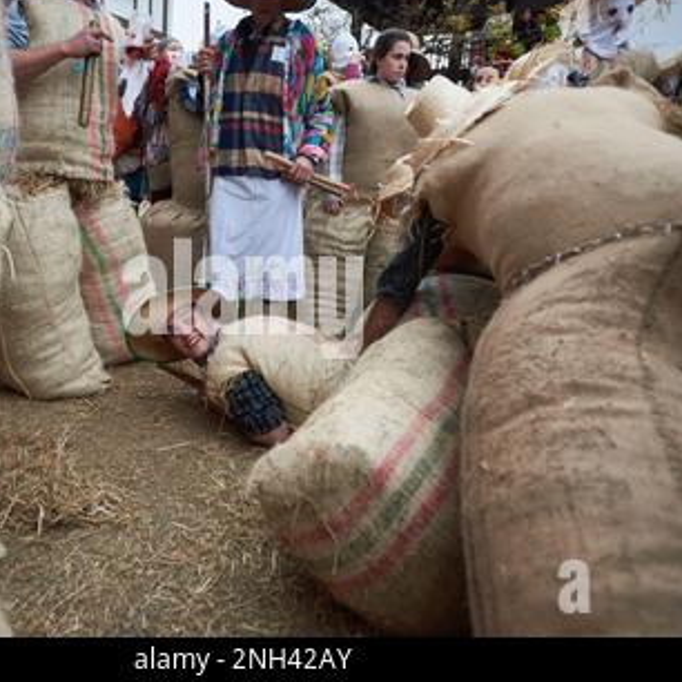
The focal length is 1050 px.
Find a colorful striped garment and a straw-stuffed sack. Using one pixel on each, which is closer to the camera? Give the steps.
Colorful striped garment: at (268, 99), depth ~ 437.5 cm
Straw-stuffed sack: at (386, 471), depth ~ 248.6 cm
Compare the depths: 248.6 < 437.5
Closer: straw-stuffed sack
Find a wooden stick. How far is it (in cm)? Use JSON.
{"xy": [315, 179], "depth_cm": 452.4}
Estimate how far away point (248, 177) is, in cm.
445.3
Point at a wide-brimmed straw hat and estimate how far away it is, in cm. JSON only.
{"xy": [161, 315], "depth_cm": 380.3}
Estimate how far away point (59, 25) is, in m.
3.765
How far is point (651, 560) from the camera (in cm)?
215.5
